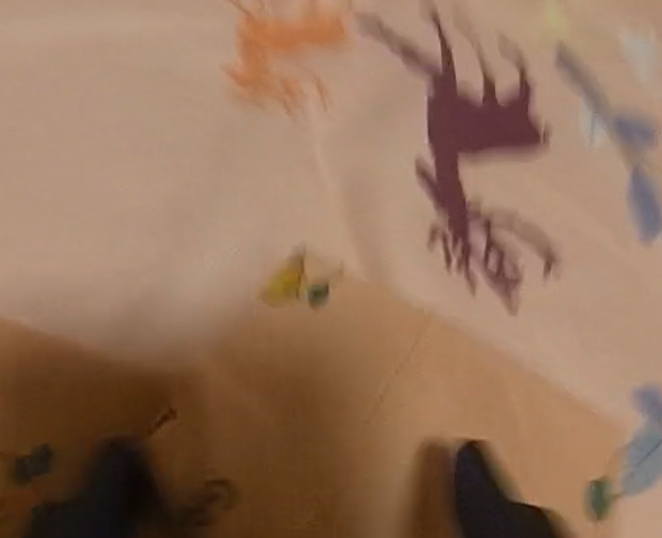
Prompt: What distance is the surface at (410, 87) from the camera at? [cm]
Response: Around 21.1 cm.

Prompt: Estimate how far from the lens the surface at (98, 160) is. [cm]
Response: Around 15.8 cm.

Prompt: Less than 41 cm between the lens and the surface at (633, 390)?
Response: Yes.

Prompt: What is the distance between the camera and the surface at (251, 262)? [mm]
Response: Around 158 mm.

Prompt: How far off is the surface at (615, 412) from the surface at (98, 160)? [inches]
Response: Around 7.0 in.

